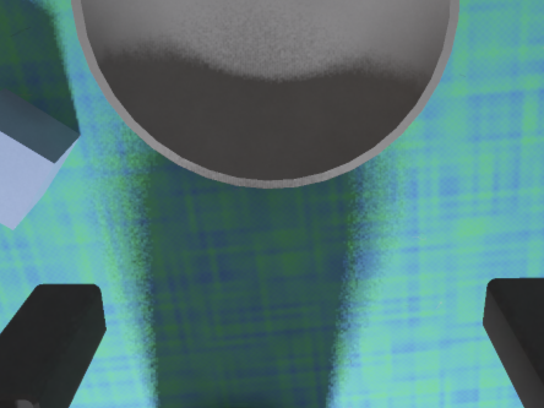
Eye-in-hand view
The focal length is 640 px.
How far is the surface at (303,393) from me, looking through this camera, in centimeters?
29.2 centimeters
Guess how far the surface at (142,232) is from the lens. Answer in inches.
10.2 inches
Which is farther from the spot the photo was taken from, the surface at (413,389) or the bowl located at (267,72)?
the surface at (413,389)
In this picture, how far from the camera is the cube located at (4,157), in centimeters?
21.5 centimeters
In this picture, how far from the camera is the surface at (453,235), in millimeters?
257 millimeters
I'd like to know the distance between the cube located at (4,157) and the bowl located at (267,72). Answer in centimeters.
9.2 centimeters
